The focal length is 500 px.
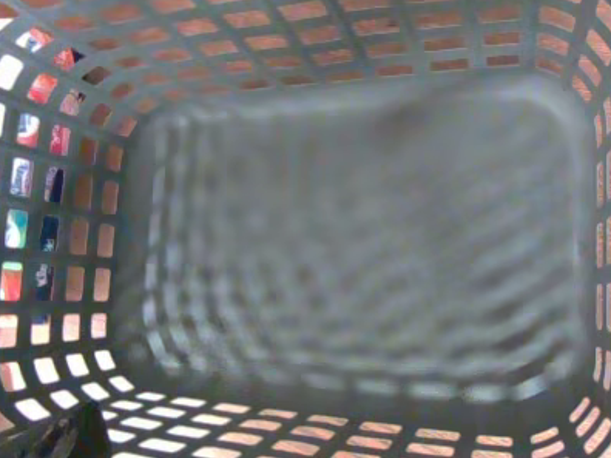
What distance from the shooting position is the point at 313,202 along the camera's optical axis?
371 millimetres

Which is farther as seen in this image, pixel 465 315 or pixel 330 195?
pixel 330 195

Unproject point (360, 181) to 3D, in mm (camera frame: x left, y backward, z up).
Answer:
(-40, -357, 34)

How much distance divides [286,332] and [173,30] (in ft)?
0.700

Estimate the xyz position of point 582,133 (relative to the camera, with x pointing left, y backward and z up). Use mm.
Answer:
(-174, -296, 60)

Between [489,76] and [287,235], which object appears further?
[287,235]

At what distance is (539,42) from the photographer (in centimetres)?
27.3

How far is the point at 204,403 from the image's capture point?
1.193 ft

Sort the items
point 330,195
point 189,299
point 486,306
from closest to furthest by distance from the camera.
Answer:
point 486,306, point 330,195, point 189,299

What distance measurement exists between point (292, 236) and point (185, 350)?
125 millimetres

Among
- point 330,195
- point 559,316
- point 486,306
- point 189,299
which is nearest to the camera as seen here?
point 559,316

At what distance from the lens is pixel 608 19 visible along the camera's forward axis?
0.218m

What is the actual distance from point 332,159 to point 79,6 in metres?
0.179

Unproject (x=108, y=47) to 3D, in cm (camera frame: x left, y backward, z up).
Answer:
(12.9, -35.3, 12.0)

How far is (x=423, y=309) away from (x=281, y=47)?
19.3 cm

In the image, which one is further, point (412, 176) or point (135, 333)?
point (135, 333)

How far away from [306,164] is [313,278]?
0.085 m

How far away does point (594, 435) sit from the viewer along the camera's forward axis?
228 mm

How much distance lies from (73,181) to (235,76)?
5.73 inches

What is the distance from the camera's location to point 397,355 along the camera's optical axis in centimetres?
32.9

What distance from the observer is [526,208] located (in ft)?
1.000

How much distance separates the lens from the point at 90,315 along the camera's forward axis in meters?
0.407

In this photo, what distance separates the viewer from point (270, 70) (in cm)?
35.6
